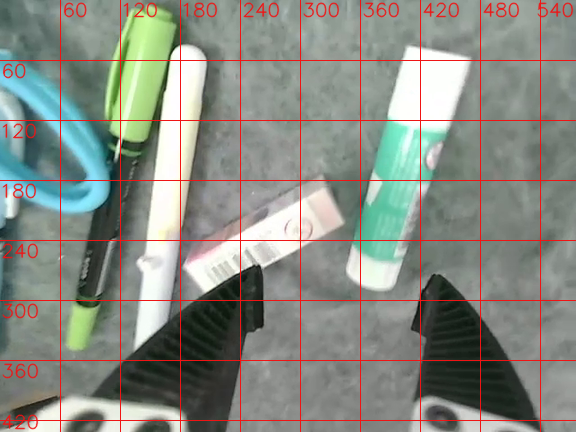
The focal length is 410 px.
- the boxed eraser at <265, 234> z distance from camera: 15.3 centimeters.
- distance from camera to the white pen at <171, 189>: 14.9 centimeters.
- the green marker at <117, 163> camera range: 14.8 centimeters.
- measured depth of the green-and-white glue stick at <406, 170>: 14.1 centimeters.
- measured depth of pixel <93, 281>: 16.8 centimeters.
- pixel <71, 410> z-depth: 7.1 centimeters.
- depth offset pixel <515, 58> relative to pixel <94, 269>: -2.6 centimeters.
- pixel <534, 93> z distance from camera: 14.5 centimeters.
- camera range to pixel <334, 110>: 14.8 centimeters.
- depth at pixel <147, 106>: 13.8 centimeters.
